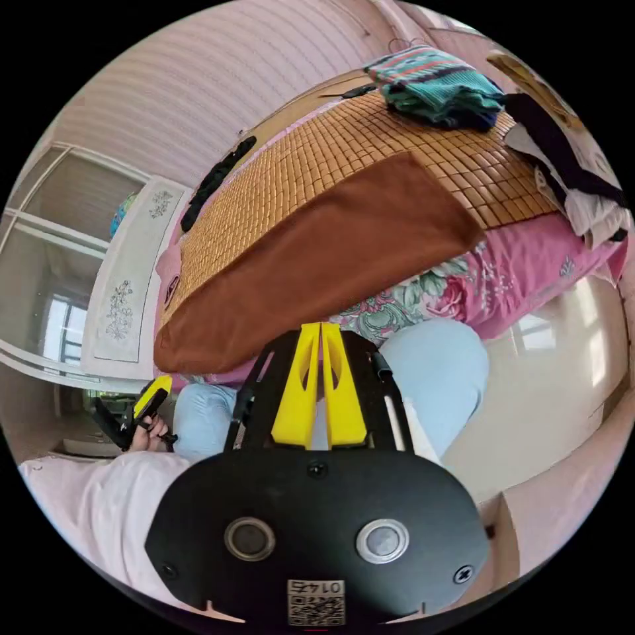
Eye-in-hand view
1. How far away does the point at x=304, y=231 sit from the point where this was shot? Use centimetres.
about 37.7 centimetres
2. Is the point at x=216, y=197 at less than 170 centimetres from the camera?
yes
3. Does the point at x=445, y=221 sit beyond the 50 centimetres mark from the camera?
no
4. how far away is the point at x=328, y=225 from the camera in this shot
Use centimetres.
about 34.8 centimetres
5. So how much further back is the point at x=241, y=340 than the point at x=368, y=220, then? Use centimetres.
about 14.4 centimetres
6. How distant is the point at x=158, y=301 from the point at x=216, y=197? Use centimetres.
about 95.6 centimetres
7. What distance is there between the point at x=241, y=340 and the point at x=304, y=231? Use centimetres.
about 30.5 centimetres
